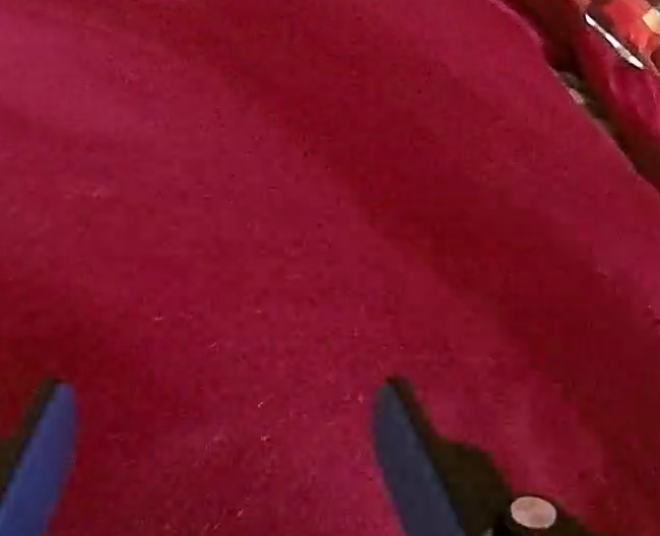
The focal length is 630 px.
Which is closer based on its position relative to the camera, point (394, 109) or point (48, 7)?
point (48, 7)

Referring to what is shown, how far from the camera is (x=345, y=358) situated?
0.610 ft

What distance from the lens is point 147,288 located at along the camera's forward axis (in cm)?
17.1

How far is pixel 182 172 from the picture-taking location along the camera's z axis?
203 millimetres

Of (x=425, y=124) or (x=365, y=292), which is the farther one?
(x=425, y=124)

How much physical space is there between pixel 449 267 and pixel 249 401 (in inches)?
3.89

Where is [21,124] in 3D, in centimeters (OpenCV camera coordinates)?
(-10.3, -4.9, 18.8)

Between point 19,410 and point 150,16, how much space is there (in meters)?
0.191

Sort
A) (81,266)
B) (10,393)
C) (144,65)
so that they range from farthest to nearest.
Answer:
(144,65) → (81,266) → (10,393)

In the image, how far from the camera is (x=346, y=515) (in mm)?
153

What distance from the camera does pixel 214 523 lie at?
0.139 metres

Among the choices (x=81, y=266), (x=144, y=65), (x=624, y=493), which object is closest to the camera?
(x=81, y=266)

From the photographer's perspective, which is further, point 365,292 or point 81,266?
point 365,292

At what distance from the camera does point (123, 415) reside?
0.477ft

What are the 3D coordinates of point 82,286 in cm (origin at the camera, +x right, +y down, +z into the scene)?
(-6.8, 0.6, 16.2)

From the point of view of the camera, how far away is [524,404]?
0.674 feet

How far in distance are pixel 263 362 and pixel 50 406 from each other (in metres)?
0.081

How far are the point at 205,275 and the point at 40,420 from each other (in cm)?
9.3

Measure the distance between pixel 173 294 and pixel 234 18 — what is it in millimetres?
162

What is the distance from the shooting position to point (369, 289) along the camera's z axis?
0.206 m

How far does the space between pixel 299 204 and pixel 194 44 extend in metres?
0.094

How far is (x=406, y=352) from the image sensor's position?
0.197 meters

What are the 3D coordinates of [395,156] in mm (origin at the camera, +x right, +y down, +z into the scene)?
(28, -45, 254)
